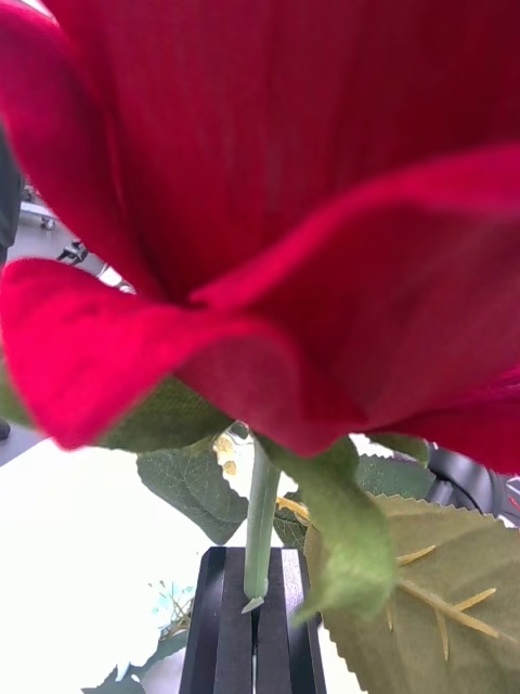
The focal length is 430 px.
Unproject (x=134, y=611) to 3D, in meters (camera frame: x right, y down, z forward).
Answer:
(-0.141, 0.303, 0.483)

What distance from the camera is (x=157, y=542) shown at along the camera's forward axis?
0.581 meters

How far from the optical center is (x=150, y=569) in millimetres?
537

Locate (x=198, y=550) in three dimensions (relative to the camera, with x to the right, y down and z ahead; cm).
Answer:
(-8.2, 28.4, 59.0)

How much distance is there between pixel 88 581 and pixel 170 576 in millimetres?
100

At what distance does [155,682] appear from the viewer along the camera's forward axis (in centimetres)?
42.2

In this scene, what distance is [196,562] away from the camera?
0.572 m

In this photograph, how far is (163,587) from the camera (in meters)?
0.520

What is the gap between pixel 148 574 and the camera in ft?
1.744

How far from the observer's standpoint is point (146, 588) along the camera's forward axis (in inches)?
20.16

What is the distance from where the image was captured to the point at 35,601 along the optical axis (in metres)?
0.456

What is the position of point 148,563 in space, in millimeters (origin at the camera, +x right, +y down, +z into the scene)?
(-141, 280, 546)

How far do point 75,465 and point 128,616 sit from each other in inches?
10.34

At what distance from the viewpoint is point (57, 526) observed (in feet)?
1.811
